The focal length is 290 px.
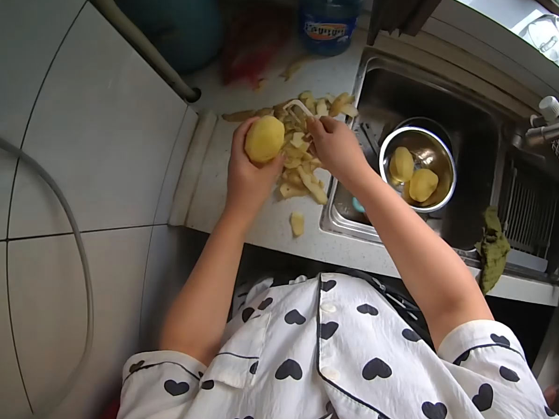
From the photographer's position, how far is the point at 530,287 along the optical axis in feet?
1.695

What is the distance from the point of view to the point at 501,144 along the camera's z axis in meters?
0.545

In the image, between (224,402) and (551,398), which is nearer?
(224,402)

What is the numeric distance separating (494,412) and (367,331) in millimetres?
146

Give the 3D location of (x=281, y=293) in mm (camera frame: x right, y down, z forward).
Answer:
(1, 109, 365)

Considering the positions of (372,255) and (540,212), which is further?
(540,212)

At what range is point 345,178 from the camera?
341 mm

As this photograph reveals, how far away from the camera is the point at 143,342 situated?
0.454 m

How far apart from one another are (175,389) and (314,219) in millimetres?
398

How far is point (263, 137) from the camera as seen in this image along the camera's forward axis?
36.6 centimetres

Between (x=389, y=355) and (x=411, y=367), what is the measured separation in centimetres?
2.5

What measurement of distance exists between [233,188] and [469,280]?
1.056 feet

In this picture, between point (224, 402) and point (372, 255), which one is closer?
point (224, 402)

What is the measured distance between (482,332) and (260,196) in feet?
1.047

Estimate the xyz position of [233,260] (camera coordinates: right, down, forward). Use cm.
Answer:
(-6.4, 6.9, 38.7)

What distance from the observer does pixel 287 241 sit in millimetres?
550

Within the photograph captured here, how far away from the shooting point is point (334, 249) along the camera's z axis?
542 mm

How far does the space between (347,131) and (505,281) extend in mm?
541

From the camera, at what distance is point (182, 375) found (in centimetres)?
24.4

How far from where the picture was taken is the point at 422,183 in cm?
65.3

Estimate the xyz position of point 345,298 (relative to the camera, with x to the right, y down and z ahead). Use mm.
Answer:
(75, 104, 317)
